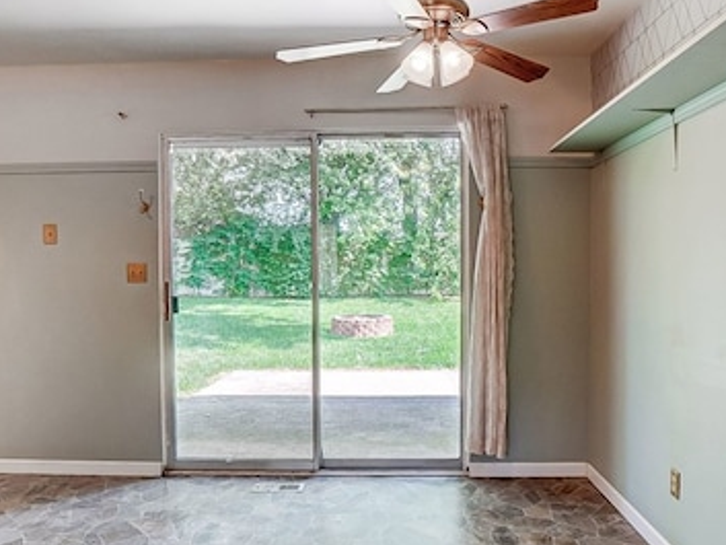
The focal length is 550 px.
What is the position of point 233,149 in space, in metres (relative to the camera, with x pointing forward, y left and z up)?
(3.60, 0.82, 0.78)

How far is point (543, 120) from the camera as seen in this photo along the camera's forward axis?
335 cm

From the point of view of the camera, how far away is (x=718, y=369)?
1.99m

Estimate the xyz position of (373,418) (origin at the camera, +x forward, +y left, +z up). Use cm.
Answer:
(367, -8, -101)

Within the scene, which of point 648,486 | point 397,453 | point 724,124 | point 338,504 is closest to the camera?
point 724,124

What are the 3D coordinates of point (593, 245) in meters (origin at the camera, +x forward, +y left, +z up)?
(3.29, -1.42, 0.16)

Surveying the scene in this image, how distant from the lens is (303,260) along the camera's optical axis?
3.52m

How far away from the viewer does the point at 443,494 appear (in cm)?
310

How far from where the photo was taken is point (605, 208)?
3091 millimetres

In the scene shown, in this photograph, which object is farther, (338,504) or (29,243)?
(29,243)

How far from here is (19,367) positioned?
11.9 ft

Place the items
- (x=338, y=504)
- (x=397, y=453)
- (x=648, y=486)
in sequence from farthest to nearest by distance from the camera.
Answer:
(x=397, y=453), (x=338, y=504), (x=648, y=486)

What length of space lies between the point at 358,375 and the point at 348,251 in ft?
2.69

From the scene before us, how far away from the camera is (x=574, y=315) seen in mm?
3339

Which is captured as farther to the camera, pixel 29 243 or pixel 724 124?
pixel 29 243

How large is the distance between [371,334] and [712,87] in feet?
7.53

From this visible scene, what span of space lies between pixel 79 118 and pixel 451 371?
9.44 ft

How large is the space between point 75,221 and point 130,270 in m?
0.47

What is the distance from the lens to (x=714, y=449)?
6.56ft

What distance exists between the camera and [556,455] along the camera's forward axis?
3343 mm

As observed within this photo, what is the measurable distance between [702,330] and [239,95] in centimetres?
288

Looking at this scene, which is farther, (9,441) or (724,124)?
(9,441)

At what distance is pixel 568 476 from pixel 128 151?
3.46m
